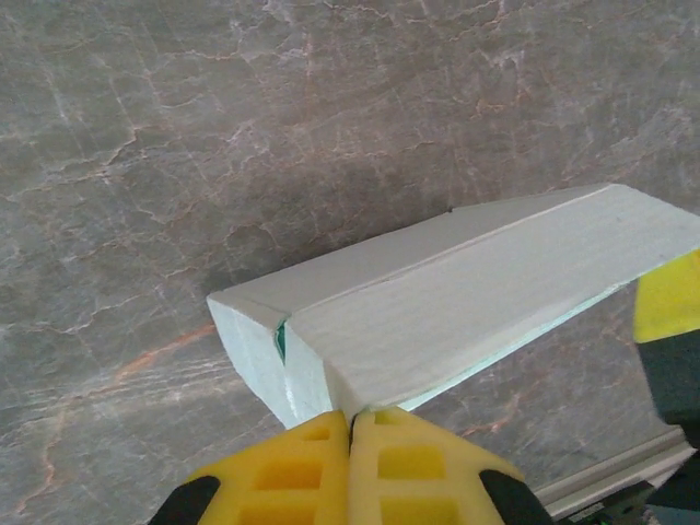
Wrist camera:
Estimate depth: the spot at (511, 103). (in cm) 26.3
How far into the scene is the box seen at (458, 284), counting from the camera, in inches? 4.7
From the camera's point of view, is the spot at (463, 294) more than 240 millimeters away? Nope
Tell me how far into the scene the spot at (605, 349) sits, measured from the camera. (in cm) 36.2
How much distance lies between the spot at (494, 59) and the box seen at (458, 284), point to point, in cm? 19.1
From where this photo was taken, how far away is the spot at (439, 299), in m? 0.114
